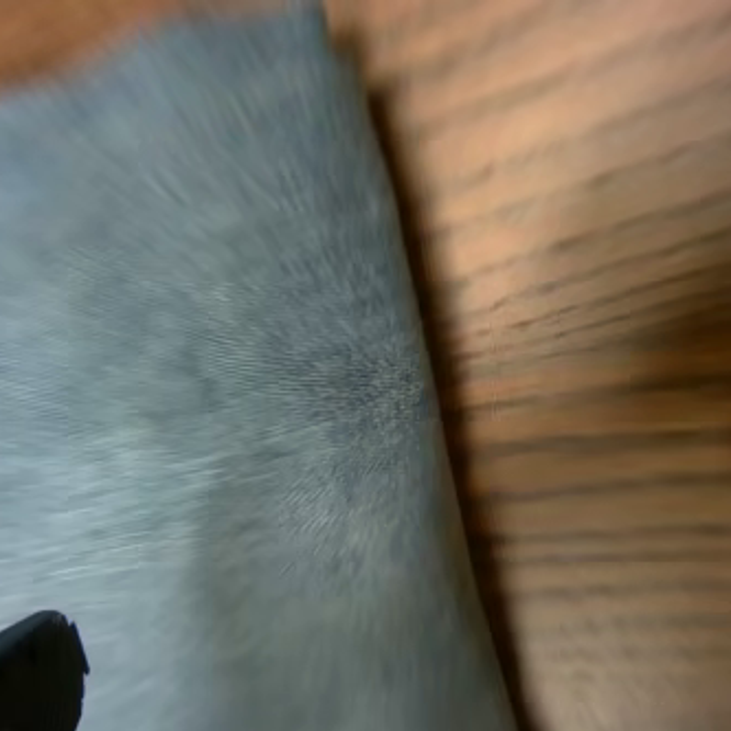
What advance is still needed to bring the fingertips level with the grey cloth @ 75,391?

about 7.2 centimeters

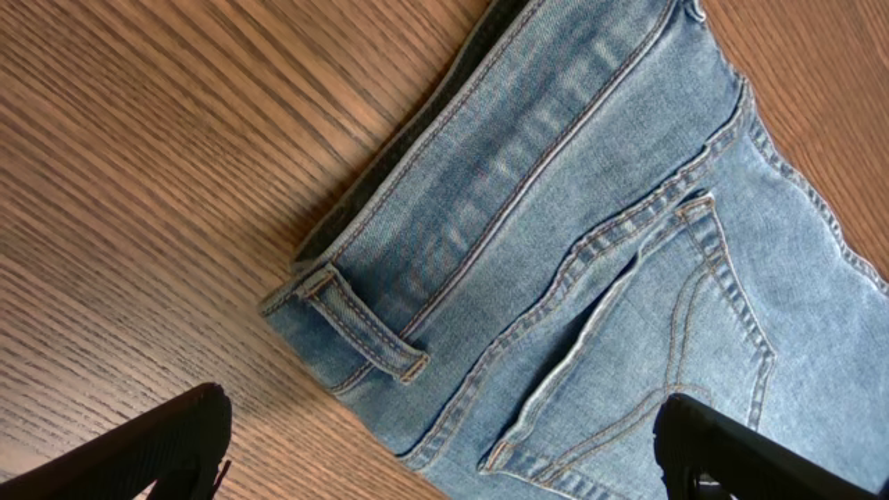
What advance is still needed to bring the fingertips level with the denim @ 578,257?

about 10.0 centimeters

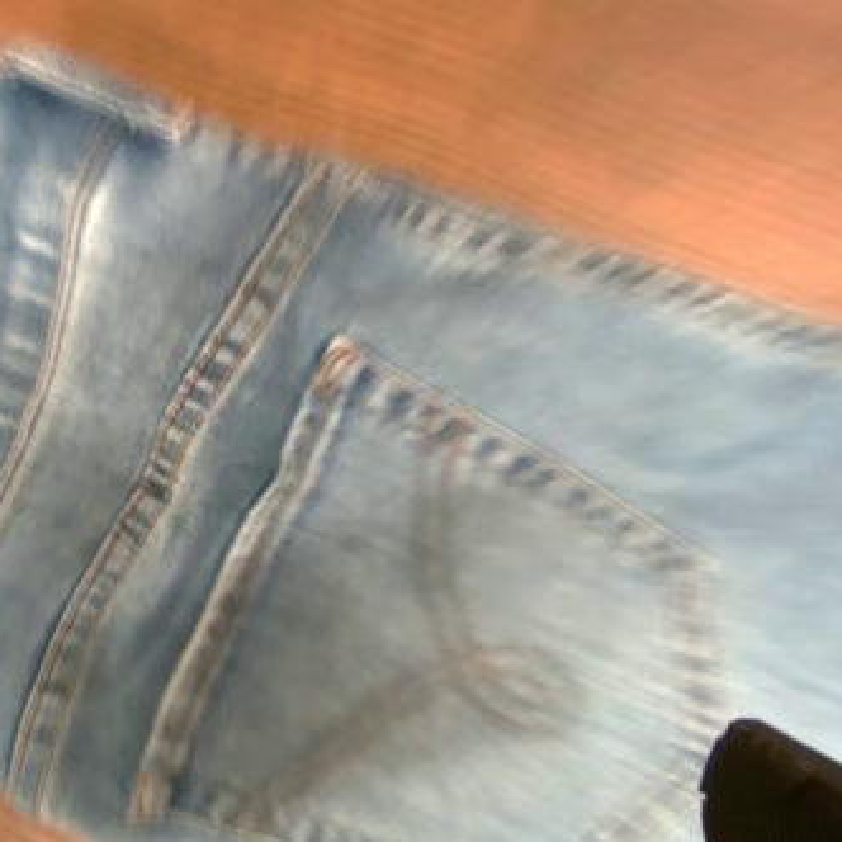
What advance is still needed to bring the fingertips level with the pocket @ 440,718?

about 11.4 centimeters

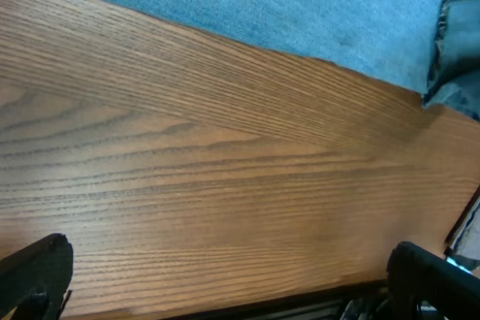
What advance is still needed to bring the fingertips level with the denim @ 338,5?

about 23.4 centimeters

